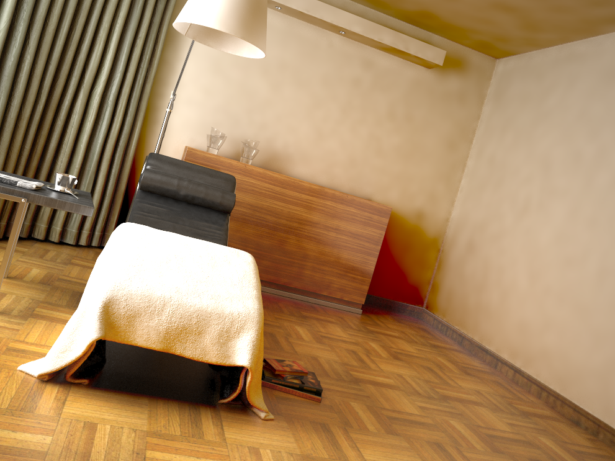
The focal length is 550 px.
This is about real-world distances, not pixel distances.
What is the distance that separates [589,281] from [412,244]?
177cm

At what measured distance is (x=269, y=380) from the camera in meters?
2.42

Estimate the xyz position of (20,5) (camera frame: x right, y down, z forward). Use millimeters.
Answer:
(-1637, -1280, 3016)

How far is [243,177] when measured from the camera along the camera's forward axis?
405cm

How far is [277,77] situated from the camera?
443 cm

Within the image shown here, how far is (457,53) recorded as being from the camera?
4806 mm

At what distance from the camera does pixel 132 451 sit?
5.40ft

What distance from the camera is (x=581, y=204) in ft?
11.8

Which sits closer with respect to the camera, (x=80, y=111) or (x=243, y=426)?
(x=243, y=426)

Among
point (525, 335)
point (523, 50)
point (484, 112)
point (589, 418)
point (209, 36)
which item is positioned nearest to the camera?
point (209, 36)

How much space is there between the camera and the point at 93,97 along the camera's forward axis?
3647 millimetres

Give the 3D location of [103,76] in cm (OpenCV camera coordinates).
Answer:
(-138, -104, 364)

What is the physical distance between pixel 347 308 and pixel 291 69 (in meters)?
2.00

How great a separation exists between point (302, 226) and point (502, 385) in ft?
5.75

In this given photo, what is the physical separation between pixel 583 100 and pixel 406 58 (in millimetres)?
1490

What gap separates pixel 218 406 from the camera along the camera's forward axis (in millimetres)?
2096

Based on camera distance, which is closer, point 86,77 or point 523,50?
point 86,77

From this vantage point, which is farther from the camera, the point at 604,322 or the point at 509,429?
the point at 604,322

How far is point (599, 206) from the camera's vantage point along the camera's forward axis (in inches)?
136

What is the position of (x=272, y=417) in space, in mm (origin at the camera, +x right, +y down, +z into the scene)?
(-132, 696, 2119)

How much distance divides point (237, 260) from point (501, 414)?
67.7 inches

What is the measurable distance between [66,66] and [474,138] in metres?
3.45

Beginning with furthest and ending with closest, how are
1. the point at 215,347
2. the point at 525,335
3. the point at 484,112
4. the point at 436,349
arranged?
the point at 484,112, the point at 436,349, the point at 525,335, the point at 215,347
